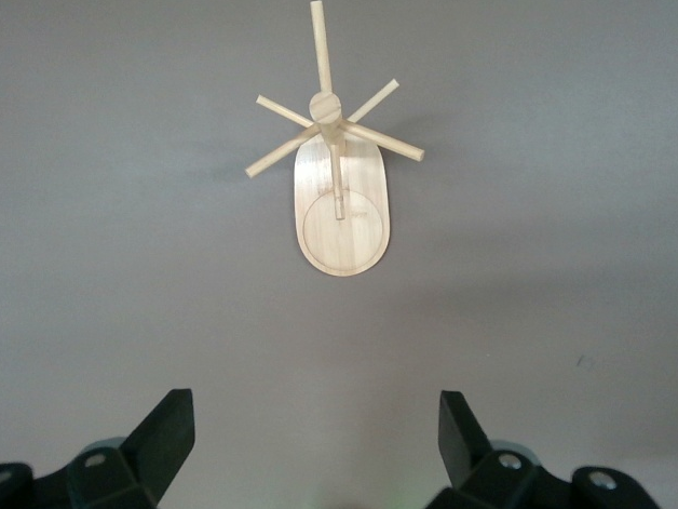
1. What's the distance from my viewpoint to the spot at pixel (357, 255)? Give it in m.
0.623 metres or so.
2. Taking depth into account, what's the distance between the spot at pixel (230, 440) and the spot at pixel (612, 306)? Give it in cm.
roughly 63.9 centimetres
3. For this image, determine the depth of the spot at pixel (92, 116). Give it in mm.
Its depth is about 614 millimetres.
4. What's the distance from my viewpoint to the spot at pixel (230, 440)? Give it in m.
Estimated at 0.679 metres.
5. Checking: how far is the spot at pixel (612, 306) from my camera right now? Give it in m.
I'd estimate 0.632 metres.
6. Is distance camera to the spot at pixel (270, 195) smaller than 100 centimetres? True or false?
True.
